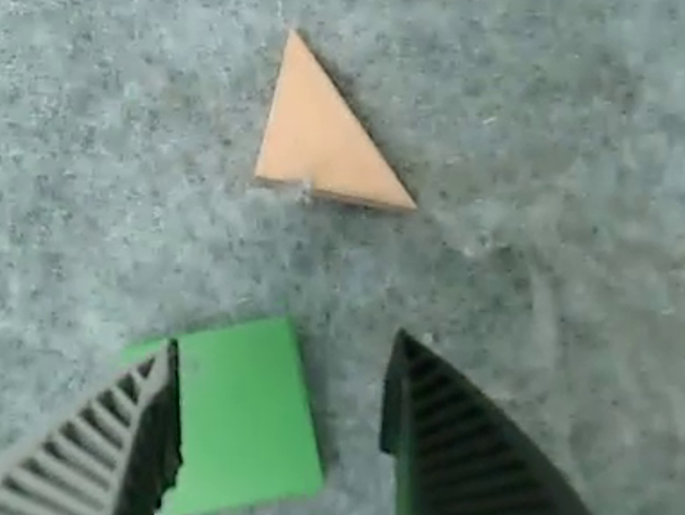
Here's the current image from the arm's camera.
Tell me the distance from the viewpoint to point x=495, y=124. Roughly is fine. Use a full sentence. From the lens, point x=495, y=124 is about 16 cm away.
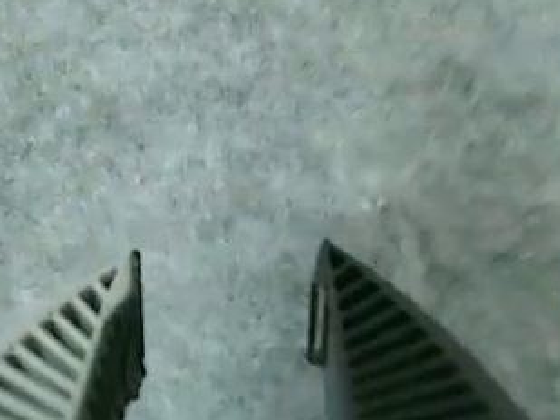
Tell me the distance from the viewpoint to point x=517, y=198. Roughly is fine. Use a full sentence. From the lens, point x=517, y=198 is about 19 cm away.
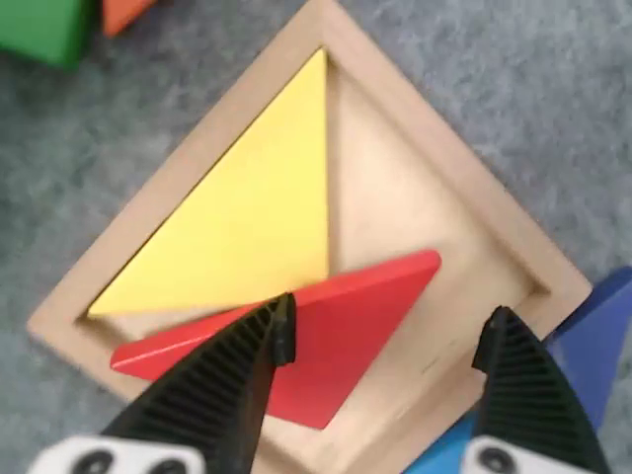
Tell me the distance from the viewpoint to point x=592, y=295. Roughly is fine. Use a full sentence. From the lens, point x=592, y=295 is about 16 cm away.
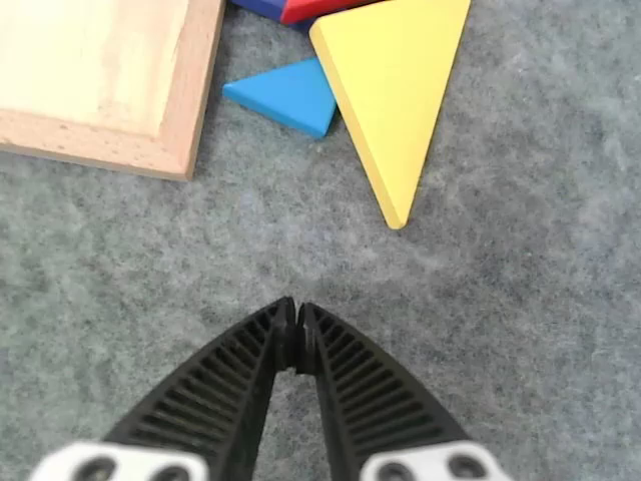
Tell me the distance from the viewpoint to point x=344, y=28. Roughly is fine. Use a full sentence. From the lens, point x=344, y=28 is about 15 cm away.
